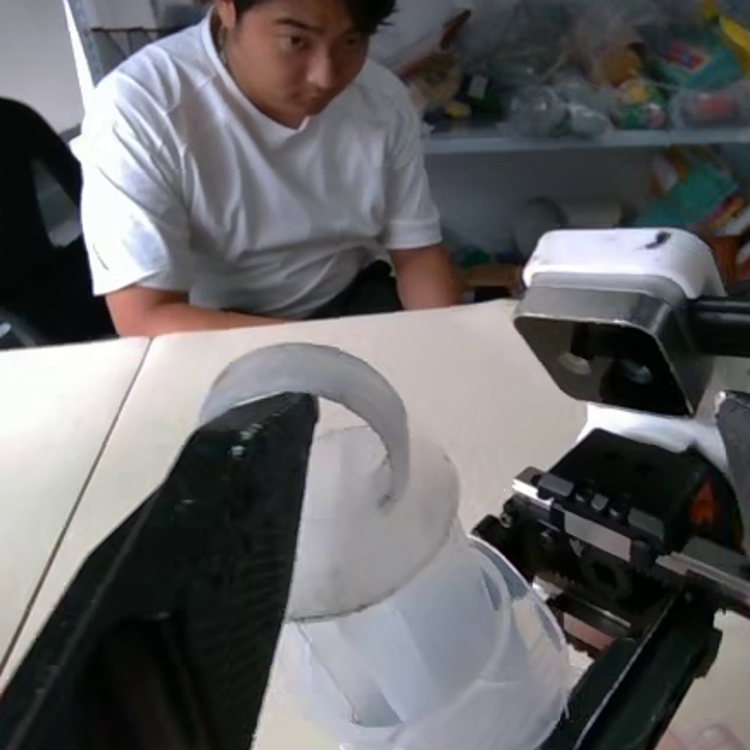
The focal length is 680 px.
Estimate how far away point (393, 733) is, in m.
0.131
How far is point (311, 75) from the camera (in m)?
0.788
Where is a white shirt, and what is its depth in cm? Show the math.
Position in the image: (221, 206)
Opposite edges: (82, 148), (428, 191)
Apparent size = sqrt((428 - 82)**2 + (191 - 148)**2) = 349 px
True size ~ 46.4 cm
Distance = focal length * true size / apparent size = 680 * 46.4 / 349 = 90.4 cm
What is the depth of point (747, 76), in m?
1.460
